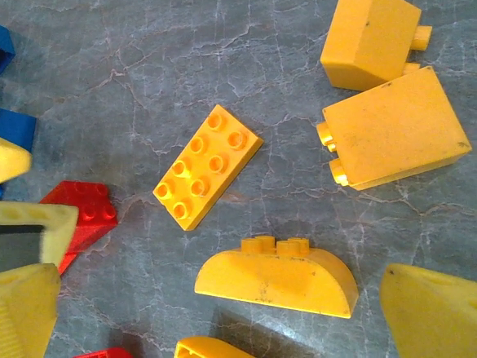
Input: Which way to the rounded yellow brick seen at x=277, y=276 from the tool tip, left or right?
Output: right
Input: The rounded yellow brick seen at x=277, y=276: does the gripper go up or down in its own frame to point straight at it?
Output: down
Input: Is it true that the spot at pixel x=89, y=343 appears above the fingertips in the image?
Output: No.
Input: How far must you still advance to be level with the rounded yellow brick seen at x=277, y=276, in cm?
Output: 2.1
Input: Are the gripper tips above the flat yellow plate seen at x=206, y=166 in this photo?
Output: No.
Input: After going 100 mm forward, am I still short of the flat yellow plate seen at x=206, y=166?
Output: No.
